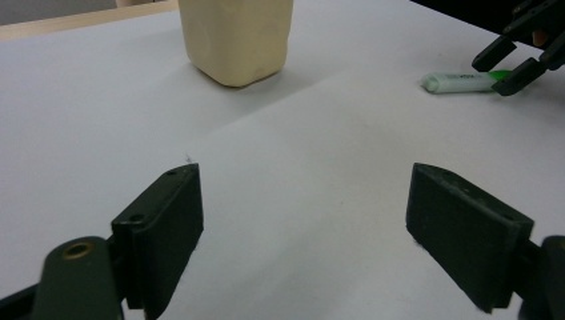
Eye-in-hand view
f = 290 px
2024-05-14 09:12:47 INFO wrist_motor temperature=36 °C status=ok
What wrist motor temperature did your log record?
The log recorded a wrist motor temperature of 36 °C.
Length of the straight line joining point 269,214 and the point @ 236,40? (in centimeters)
14.5 centimeters
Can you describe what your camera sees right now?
I'm looking across a white tabletop, with the dark jaws of my gripper open at the left and right. A cream-coloured container or block-like object stands near the top edge. At the upper right, a marker with a pale body and a green end lies by some black, finger-like parts.
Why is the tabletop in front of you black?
It isn't black; it's white.
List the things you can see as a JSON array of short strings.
["white tabletop", "cream-coloured object with rounded corners", "pale marker with a green end", "black finger-like parts", "dark gripper jaws"]
